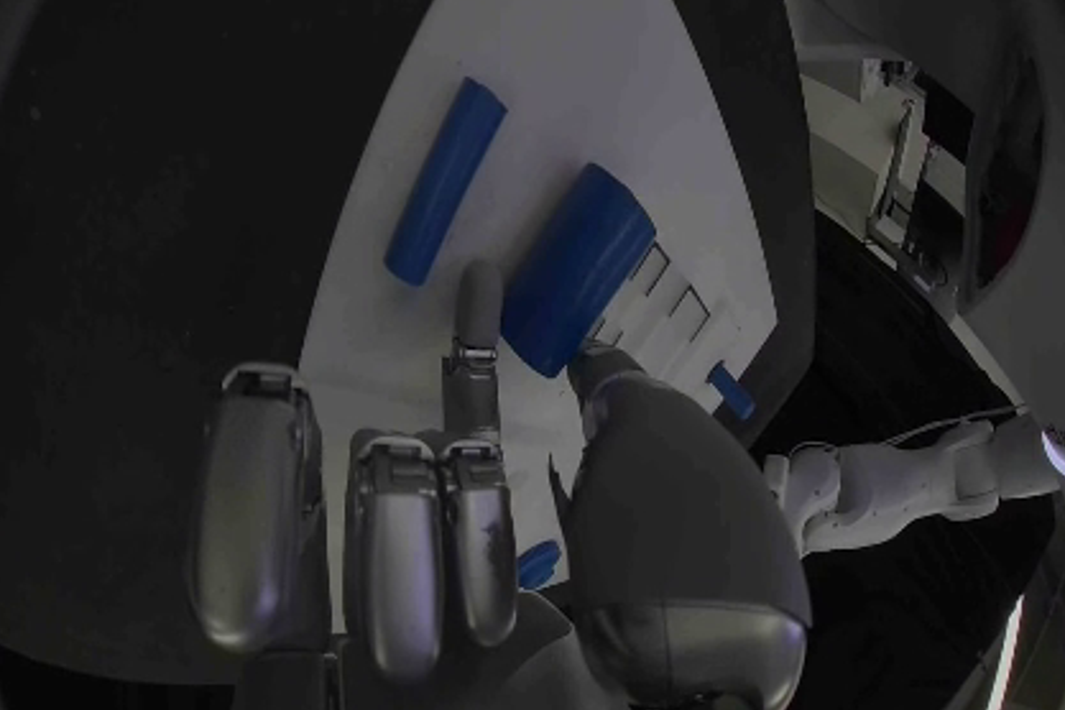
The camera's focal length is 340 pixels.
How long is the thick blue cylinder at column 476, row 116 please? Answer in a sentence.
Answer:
The longest measurement of the thick blue cylinder at column 476, row 116 is around 51 millimeters.
